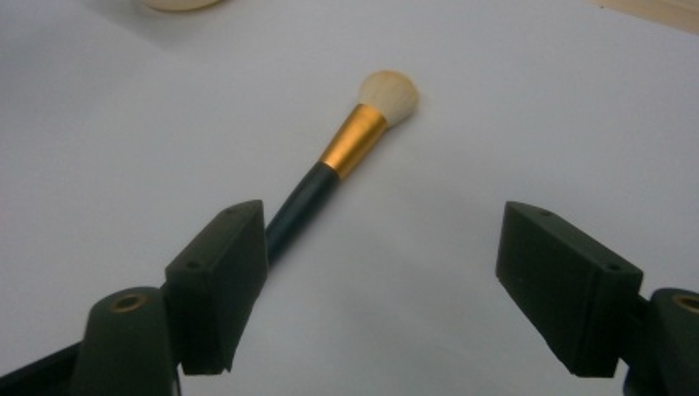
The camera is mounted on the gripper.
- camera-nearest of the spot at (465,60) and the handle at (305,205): handle at (305,205)
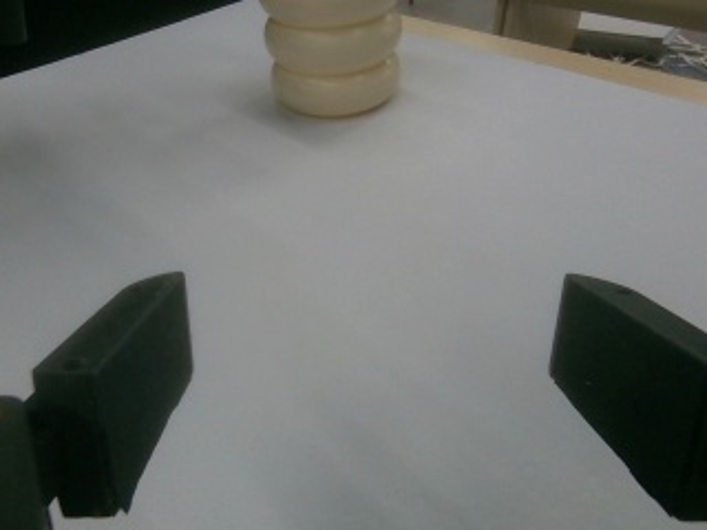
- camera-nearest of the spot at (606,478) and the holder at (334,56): spot at (606,478)
